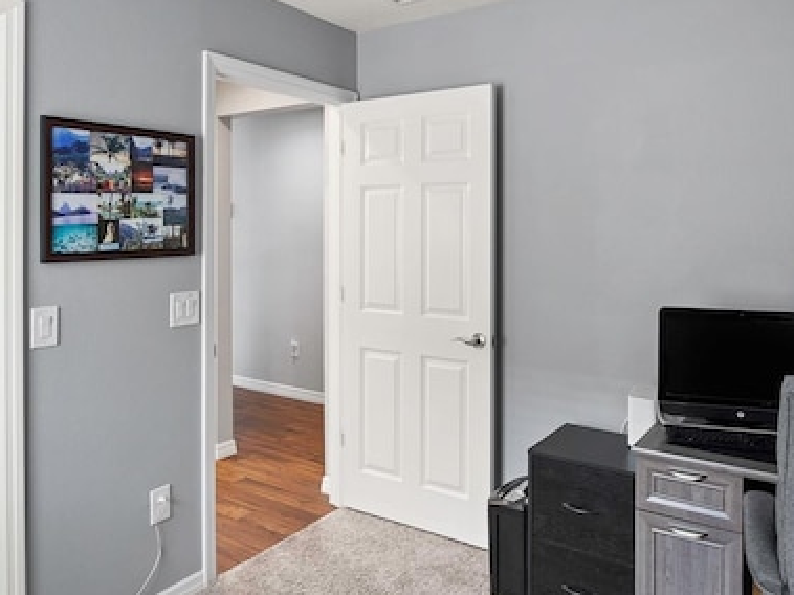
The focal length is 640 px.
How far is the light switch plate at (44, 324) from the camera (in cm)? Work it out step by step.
Endpoints: (44, 305), (44, 349)
Actual span ≈ 14.5 cm
Apparent span = 349 - 305 = 44 px
Distance from the camera = focal length * actual span / apparent span = 640 * 14.5 / 44 = 210.9 cm
